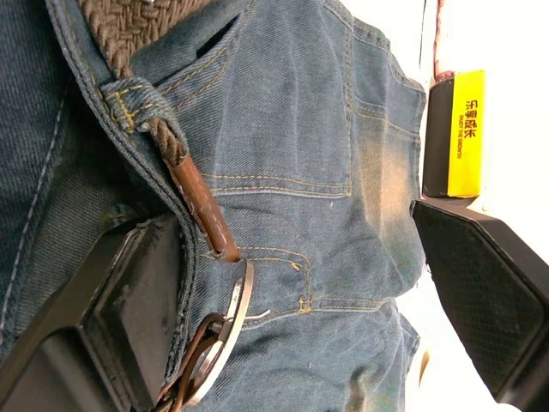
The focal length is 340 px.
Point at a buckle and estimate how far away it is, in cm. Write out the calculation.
Pixel: (212, 343)
Edge pixels: (195, 332), (230, 352)
Size in pixels = √((230 - 195)² + (352 - 332)²) = 40 px
Physical size ≈ 1.2 cm
Distance = focal length · physical size / size in pixels = 340 · 1.2 / 40 = 10.2 cm
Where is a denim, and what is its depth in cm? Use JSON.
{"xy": [296, 116], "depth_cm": 21.5}
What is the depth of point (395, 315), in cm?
34.6
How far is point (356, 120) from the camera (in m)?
0.296
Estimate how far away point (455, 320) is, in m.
0.079
